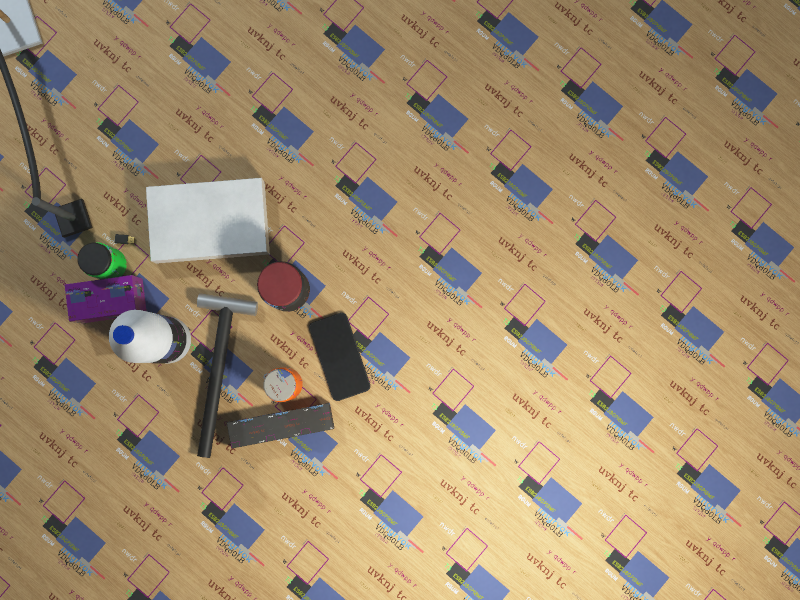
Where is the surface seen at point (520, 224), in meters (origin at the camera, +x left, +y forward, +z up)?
(-0.228, 1.923, 0.143)

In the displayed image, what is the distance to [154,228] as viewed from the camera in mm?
1879

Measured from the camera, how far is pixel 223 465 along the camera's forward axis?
1894mm

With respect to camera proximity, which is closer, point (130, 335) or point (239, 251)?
point (130, 335)

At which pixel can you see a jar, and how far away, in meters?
[282, 384], 1.790 meters

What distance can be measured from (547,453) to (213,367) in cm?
64.2

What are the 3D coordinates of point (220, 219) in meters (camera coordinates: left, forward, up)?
(0.333, 1.880, 0.149)

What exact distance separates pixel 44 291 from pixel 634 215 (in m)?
1.126

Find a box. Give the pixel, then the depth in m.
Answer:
(207, 220), 1.880 m

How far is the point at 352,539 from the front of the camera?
188.4 centimetres

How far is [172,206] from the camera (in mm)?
1882

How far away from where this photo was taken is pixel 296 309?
6.242 feet

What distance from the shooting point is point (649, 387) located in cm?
190.1

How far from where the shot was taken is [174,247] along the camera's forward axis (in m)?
1.877

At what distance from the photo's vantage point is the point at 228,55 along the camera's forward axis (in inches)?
76.61

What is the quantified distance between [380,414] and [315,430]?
0.417 feet

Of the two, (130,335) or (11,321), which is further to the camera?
(11,321)

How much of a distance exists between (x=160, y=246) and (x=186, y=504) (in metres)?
0.482
